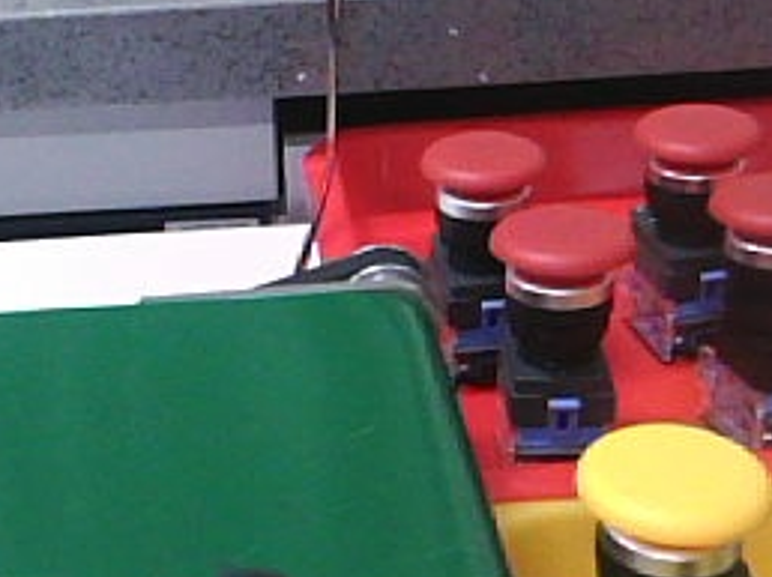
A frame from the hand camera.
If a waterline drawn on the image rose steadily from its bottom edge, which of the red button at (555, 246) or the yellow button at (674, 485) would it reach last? the red button
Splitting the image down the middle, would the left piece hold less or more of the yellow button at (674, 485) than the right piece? less
